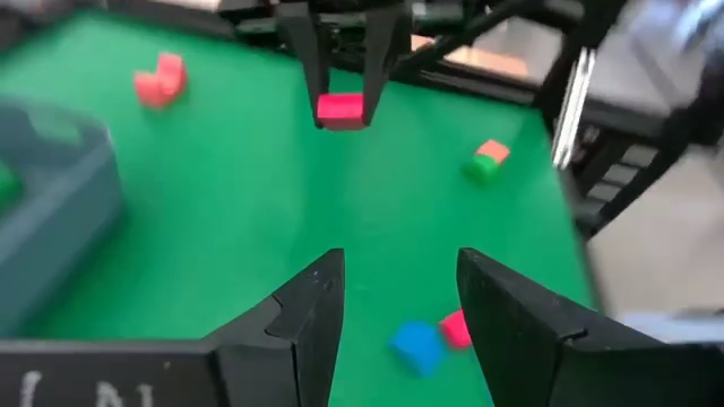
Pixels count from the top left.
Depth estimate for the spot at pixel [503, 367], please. Approximately 0.078 meters
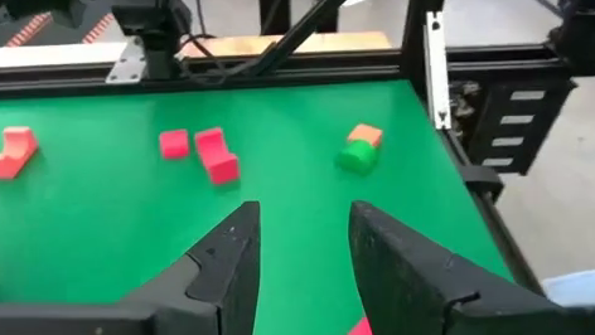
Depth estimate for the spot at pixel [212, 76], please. Approximately 0.599 meters
